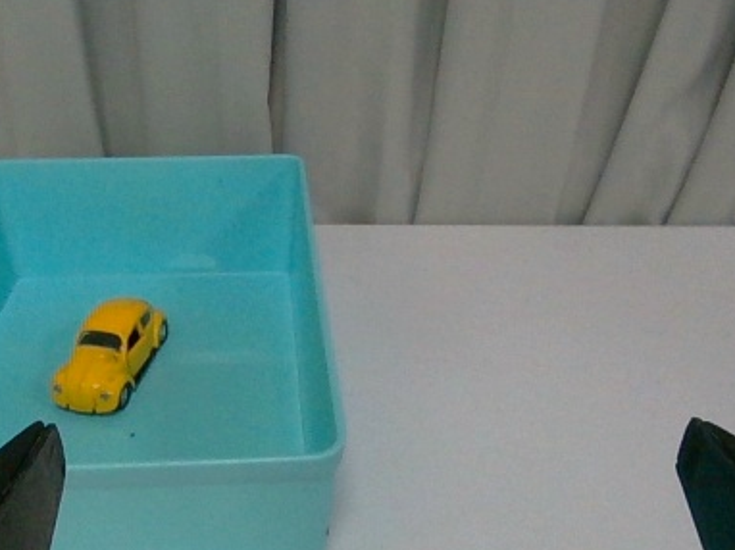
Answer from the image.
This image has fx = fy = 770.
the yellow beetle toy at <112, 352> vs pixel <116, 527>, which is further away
the yellow beetle toy at <112, 352>

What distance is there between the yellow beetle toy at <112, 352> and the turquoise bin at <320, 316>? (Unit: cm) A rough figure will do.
15 centimetres

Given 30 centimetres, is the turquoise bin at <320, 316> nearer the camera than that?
no

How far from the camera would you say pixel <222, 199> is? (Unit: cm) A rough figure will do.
57 centimetres

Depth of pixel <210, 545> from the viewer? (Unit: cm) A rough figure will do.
34 centimetres

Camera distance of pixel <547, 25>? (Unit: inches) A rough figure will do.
23 inches

